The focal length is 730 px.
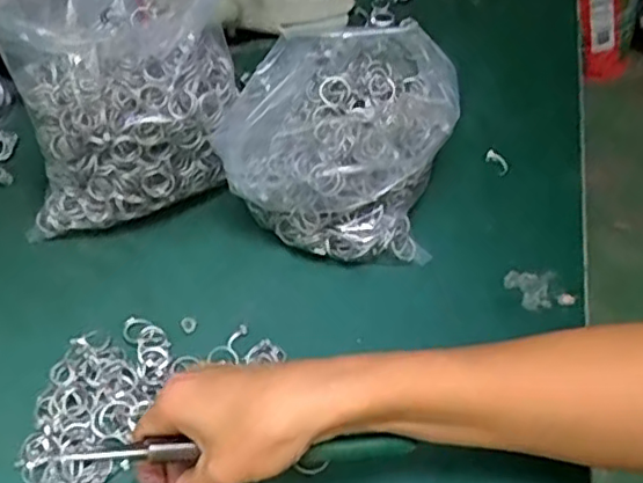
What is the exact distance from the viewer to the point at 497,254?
0.52m

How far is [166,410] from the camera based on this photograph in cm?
35.2

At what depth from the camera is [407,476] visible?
0.42 m

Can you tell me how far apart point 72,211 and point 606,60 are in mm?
1610

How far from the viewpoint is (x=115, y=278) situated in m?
0.52

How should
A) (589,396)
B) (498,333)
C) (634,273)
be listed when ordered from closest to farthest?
1. (589,396)
2. (498,333)
3. (634,273)

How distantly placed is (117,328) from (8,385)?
79 mm

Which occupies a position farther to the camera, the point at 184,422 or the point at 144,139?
the point at 144,139

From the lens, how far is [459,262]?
1.682 feet

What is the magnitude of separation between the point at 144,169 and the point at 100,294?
0.09m

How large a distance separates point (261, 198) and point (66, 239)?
16.2 cm

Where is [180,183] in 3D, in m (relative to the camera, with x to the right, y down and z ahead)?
(-0.102, -0.042, 0.525)

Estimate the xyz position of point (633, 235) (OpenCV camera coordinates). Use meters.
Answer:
(0.626, -0.012, 1.458)

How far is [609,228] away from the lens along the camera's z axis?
4.811 ft

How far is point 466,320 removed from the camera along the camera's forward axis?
0.49 metres

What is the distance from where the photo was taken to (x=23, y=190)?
1.913ft

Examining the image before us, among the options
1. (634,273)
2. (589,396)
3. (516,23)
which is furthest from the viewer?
(634,273)

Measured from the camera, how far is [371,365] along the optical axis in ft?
1.12

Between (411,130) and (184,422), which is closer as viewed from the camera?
(184,422)

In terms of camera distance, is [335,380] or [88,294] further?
[88,294]

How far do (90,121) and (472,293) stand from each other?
280 millimetres

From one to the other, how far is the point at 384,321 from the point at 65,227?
0.806 feet

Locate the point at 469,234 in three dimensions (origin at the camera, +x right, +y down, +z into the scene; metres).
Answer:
(0.107, -0.005, 0.522)
